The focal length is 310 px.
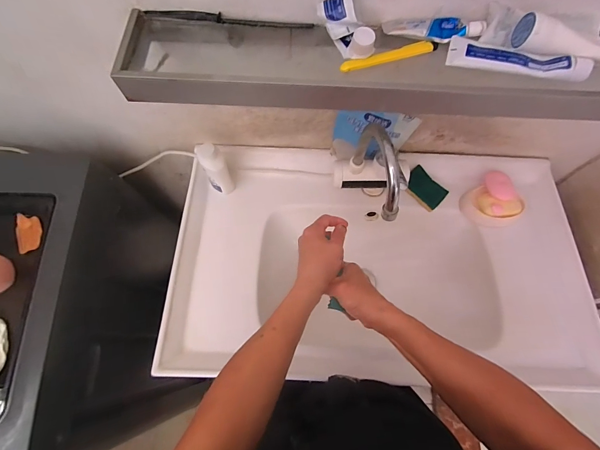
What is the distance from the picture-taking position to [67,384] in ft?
1.741

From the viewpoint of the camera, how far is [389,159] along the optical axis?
1.366 ft

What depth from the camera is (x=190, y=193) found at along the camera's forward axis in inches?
26.36

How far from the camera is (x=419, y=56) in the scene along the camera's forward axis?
0.391 m

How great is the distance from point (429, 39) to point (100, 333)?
76.0cm

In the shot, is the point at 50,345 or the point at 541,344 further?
the point at 541,344

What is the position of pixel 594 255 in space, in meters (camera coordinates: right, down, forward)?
(0.645, 0.067, 0.663)

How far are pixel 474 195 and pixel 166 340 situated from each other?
2.234ft

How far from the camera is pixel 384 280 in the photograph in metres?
0.765

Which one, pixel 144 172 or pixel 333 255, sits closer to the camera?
pixel 333 255

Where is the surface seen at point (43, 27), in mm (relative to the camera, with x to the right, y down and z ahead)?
(-389, -301, 469)

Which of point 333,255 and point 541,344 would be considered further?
point 541,344

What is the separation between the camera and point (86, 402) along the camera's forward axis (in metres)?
0.570

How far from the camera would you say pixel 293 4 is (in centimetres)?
38.8

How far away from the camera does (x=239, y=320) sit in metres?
0.662

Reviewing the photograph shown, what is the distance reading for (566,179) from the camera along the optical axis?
721mm

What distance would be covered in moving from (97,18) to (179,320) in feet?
1.638

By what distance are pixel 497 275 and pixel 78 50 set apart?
2.819ft

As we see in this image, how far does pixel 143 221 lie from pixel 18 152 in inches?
12.51

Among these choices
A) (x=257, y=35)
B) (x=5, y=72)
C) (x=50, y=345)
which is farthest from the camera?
(x=5, y=72)

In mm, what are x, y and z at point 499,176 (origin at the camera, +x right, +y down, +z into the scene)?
(422, -103, 641)

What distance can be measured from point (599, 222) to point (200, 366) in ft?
2.871

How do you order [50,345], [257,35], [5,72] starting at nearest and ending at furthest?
1. [257,35]
2. [50,345]
3. [5,72]
